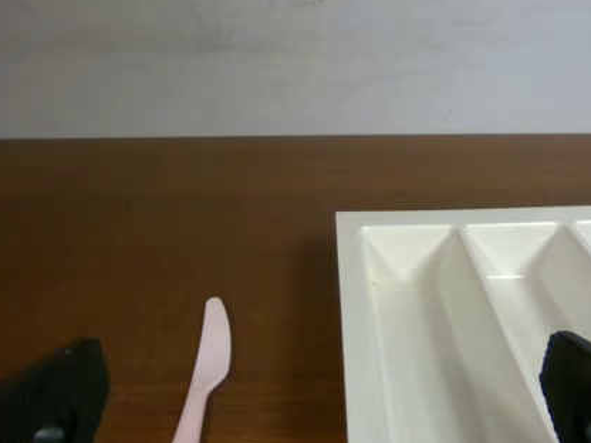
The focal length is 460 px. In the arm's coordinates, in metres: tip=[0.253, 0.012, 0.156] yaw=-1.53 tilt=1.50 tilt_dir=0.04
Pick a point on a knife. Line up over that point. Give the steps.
Knife: pixel (203, 382)
Going straight down, the gripper lands: below the image
Error right in the image ~ -0.078 m
Error up in the image ~ 0.122 m
Image right, in the arm's axes = (cos(yaw), sin(yaw)) = (cos(-1.53), sin(-1.53)) = (0.041, -0.999)
Image up, in the arm's axes = (-sin(yaw), cos(yaw)) = (0.999, 0.041)
Move = error right * image right + error up * image up = -0.078 * (0.041, -0.999) + 0.122 * (0.999, 0.041) = (0.119, 0.083) m
New position = tip + move = (0.253, 0.012) + (0.119, 0.083) = (0.372, 0.095) m
Distance to move = sqrt(0.119**2 + 0.083**2) = 0.145 m
Lined up before the move (within 0.02 m)? 0.145 >= 0.02, so no
